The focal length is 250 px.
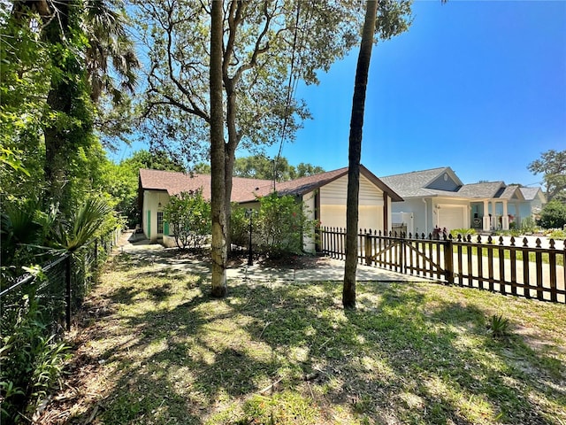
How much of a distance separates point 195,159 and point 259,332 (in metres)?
10.1

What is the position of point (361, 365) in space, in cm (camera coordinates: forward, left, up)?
(293, -91, -178)

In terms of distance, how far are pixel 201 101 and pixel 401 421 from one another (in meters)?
12.2

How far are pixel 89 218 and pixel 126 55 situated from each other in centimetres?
571

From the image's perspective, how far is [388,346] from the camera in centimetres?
335

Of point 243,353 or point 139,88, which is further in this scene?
point 139,88

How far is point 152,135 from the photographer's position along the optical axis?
11.1m

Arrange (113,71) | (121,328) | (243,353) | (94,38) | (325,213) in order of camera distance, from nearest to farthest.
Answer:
1. (243,353)
2. (121,328)
3. (94,38)
4. (113,71)
5. (325,213)

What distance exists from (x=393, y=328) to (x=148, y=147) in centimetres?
1183

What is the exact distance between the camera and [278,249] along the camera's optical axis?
9.24 meters

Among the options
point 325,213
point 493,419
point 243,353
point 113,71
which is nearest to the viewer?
point 493,419

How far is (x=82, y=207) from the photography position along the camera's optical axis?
3871 mm

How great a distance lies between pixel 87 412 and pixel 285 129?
35.6ft

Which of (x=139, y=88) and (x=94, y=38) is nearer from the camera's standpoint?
(x=94, y=38)

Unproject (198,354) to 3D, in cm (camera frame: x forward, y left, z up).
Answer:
(314, 106, -178)

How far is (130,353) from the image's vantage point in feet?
10.4

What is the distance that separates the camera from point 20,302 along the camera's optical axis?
2.42 m

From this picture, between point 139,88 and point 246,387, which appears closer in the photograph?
point 246,387

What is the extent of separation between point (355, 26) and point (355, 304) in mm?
8527

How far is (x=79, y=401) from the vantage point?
2.32m

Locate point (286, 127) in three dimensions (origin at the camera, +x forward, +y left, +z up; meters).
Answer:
(11.52, -0.14, 3.92)

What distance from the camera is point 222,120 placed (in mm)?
5246

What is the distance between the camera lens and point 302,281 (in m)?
6.63
